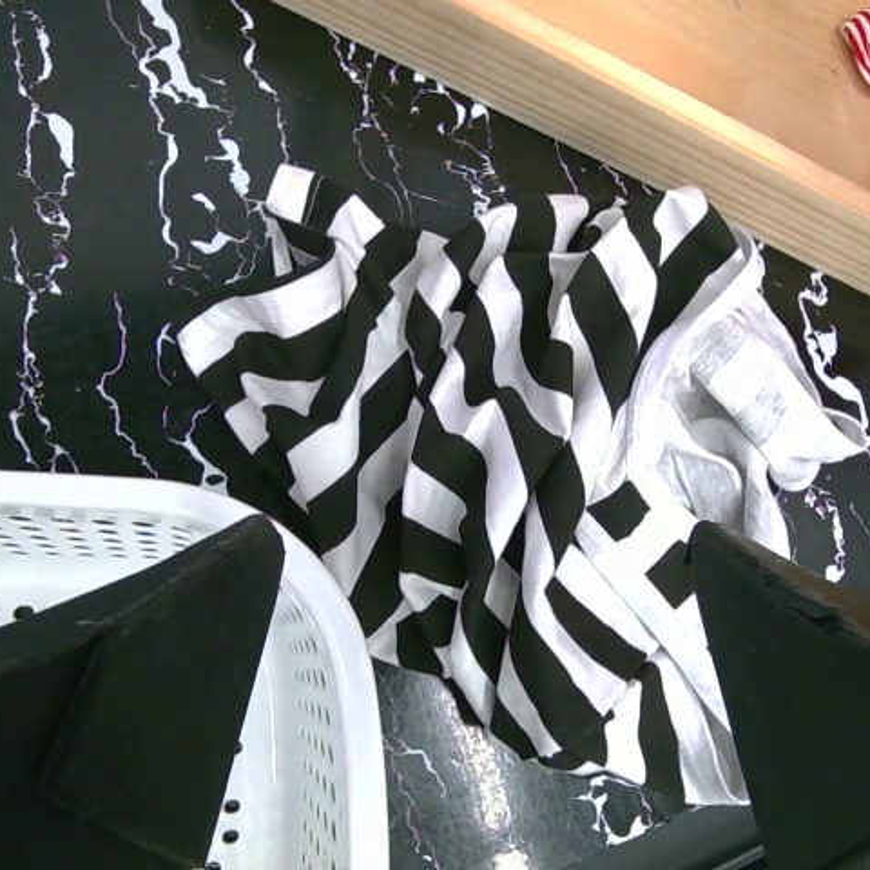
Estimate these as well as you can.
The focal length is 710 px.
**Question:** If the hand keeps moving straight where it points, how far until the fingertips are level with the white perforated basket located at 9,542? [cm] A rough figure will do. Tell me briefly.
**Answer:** 4cm in the pointing direction.

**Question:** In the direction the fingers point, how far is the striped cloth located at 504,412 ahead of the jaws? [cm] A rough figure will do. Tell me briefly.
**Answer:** 10cm forward.

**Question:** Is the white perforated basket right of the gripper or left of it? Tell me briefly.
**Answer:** It's left for the white perforated basket.

